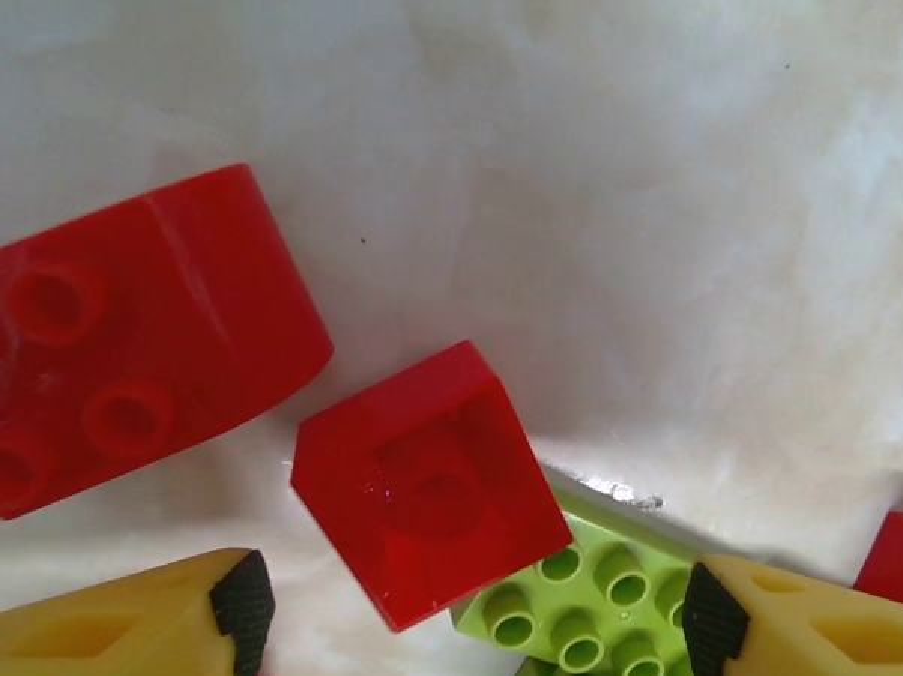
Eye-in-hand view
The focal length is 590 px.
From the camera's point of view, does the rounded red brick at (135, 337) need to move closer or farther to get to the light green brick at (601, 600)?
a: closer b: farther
b
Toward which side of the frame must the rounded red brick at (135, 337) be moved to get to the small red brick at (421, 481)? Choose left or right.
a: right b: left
a
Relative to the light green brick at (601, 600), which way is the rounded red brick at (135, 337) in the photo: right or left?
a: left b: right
a
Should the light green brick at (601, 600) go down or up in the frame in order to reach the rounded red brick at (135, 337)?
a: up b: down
a
